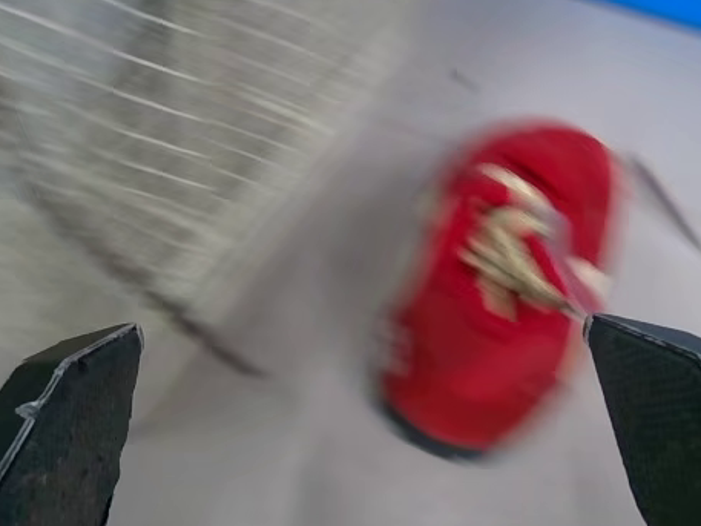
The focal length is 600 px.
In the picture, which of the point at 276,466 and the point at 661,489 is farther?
the point at 276,466

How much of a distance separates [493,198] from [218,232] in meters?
0.10

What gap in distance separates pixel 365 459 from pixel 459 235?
0.236ft

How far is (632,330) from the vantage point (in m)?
0.09

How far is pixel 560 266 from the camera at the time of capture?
174mm

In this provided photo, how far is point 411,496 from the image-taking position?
17.0cm

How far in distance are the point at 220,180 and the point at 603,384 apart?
16.5cm

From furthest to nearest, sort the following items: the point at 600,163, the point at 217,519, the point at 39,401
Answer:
the point at 600,163, the point at 217,519, the point at 39,401

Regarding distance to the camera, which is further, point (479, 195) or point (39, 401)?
point (479, 195)

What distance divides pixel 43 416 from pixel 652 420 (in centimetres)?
7.8

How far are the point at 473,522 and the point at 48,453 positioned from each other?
13.3 cm

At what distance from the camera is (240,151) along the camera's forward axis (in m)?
0.24

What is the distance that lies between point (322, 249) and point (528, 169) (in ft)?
0.25

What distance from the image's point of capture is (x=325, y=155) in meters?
0.25

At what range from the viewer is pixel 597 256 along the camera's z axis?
0.628ft

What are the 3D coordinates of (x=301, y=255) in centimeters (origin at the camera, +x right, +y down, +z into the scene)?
(-1.8, -0.3, 21.6)

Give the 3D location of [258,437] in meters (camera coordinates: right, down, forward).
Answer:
(-0.027, 0.051, 0.172)

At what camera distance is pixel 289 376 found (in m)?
0.19

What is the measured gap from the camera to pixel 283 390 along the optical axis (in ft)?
0.60

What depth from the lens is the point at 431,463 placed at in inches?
6.99

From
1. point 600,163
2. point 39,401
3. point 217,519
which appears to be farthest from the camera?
point 600,163

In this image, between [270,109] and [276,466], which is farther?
[270,109]

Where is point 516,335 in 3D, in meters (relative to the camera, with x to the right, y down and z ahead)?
(0.044, 0.020, 0.165)
